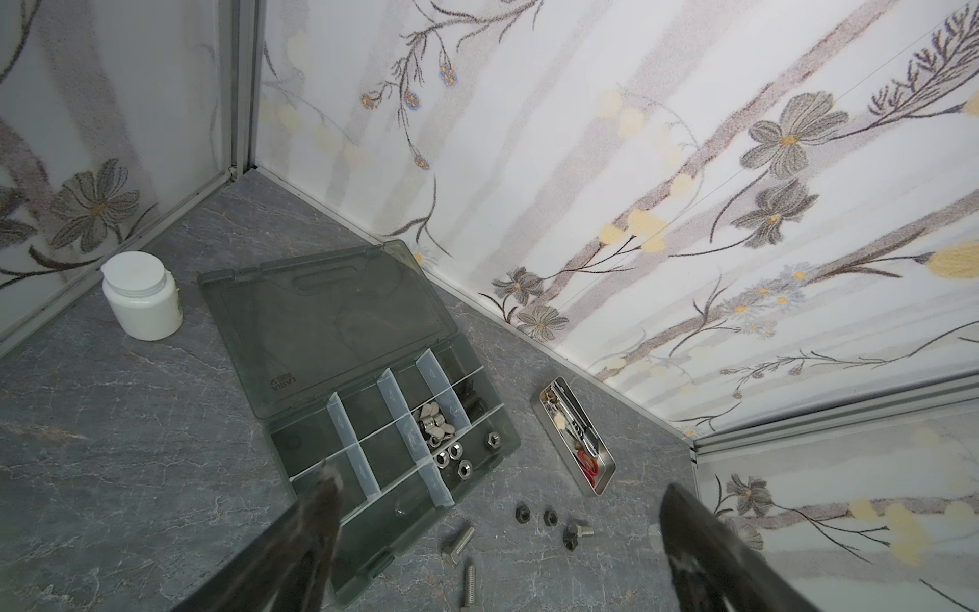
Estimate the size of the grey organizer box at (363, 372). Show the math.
True span ~ 40.4 cm
Opposite edges: (312, 255), (430, 526)
Span in the image = sqrt((430 - 312)**2 + (526 - 255)**2) = 296 px
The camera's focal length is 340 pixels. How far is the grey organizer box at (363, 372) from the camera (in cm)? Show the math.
Depth = focal length * true span / span in the image = 340 * 40.4 / 296 = 46.4 cm
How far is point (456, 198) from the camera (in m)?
0.560
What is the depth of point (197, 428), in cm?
37.5
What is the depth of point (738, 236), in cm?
52.5
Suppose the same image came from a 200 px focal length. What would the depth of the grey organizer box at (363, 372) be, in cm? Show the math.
Depth = focal length * true span / span in the image = 200 * 40.4 / 296 = 27.3 cm
